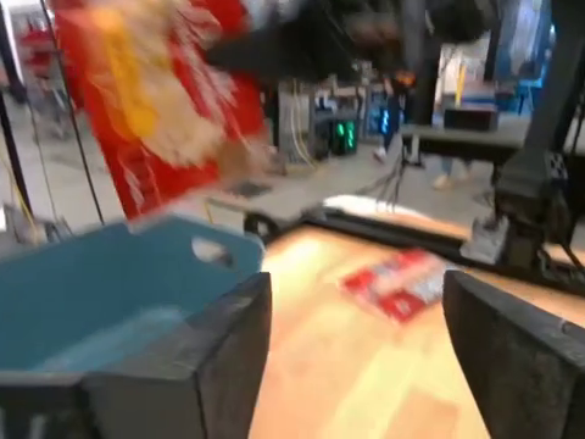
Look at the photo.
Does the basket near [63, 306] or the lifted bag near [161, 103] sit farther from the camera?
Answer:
The basket
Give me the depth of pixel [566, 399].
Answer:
Approx. 56 mm
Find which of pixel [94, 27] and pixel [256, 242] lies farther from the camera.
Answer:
Pixel [256, 242]
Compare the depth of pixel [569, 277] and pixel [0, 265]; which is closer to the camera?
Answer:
Pixel [0, 265]
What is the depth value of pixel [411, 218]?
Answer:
Approx. 755 mm
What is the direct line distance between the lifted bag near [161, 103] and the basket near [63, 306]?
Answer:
Approx. 265 mm
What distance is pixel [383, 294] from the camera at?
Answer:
Approx. 500 mm
